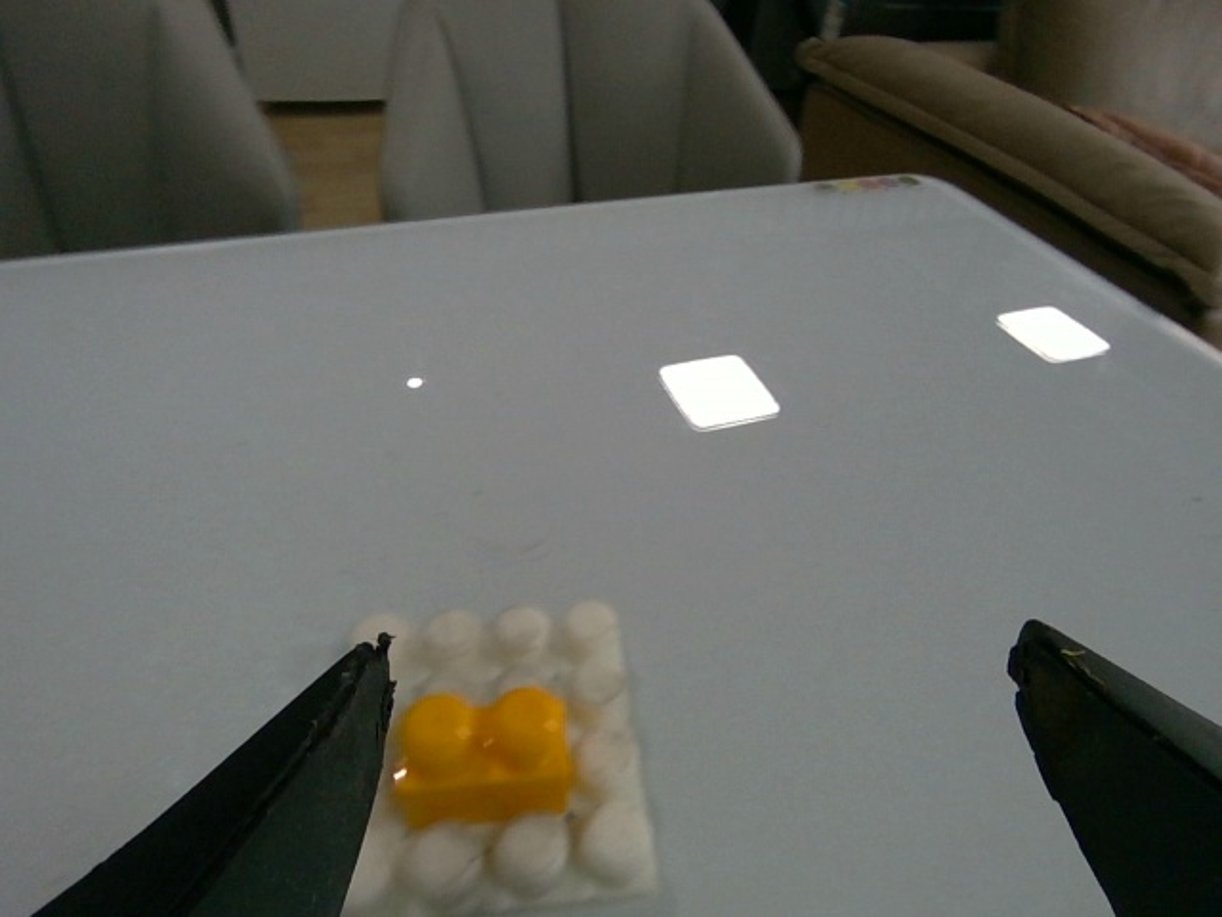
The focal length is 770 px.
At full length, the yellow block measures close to 0.058 m.
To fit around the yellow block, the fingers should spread 0.039 m.
